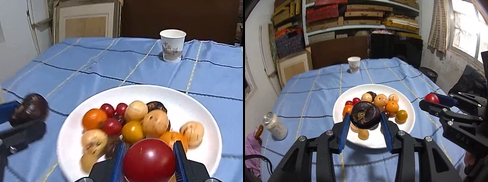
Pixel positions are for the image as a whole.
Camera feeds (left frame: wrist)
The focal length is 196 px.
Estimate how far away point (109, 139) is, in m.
0.29
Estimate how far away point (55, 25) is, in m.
1.46
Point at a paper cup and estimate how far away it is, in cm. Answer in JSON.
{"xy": [172, 45], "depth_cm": 52.3}
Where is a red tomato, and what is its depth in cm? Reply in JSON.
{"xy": [149, 163], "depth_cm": 10.4}
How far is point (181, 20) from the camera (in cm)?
126.2
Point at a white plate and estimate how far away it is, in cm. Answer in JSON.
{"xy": [196, 106], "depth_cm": 34.9}
